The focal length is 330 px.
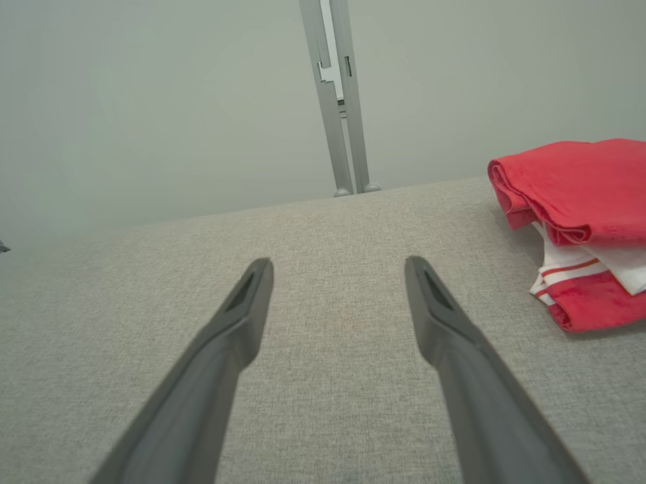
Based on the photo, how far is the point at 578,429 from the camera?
163mm

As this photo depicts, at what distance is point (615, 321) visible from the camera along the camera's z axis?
18.9cm

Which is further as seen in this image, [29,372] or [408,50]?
[408,50]

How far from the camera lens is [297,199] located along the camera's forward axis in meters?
0.795

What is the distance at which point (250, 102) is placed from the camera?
67.7 centimetres

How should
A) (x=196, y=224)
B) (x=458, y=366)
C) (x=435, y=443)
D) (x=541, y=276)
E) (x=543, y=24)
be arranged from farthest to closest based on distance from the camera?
(x=543, y=24)
(x=196, y=224)
(x=541, y=276)
(x=435, y=443)
(x=458, y=366)

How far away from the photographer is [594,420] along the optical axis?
164 millimetres

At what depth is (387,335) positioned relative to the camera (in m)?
0.227

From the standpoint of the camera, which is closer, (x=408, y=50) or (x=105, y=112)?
(x=408, y=50)

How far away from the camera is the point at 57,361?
268 mm

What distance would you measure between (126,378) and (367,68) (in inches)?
24.53

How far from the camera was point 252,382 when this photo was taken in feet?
0.712

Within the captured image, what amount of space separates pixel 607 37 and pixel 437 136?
0.329 meters

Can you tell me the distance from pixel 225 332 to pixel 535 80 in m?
0.749

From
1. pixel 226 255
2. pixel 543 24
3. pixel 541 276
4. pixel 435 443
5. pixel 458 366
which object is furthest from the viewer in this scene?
pixel 543 24

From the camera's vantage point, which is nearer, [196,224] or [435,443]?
[435,443]

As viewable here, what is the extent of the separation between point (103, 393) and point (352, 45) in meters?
0.639

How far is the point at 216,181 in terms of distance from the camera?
78.3 cm

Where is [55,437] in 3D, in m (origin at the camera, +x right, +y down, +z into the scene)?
(-0.175, 0.129, 0.212)

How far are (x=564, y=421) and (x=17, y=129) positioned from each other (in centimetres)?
107.3

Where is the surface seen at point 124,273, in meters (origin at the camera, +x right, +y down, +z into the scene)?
(-0.219, 0.034, 0.365)

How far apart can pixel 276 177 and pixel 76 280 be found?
0.470m

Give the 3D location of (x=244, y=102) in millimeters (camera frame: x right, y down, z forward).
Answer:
(-161, -287, 678)
